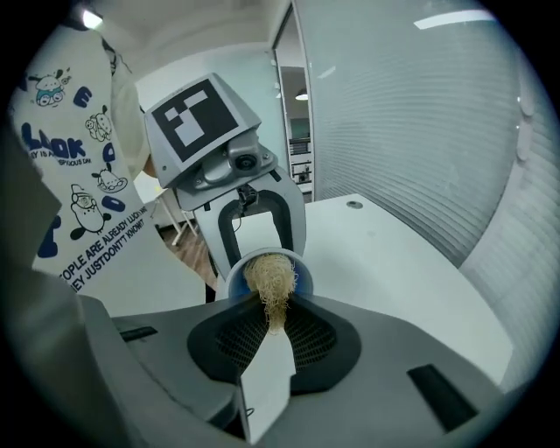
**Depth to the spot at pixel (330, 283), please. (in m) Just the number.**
0.249

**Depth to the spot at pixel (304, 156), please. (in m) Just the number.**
2.171

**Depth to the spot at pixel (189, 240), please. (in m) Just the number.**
1.583

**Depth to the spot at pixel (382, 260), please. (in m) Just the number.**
0.263

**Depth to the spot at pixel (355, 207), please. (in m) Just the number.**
0.456

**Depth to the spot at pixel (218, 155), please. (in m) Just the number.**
0.097

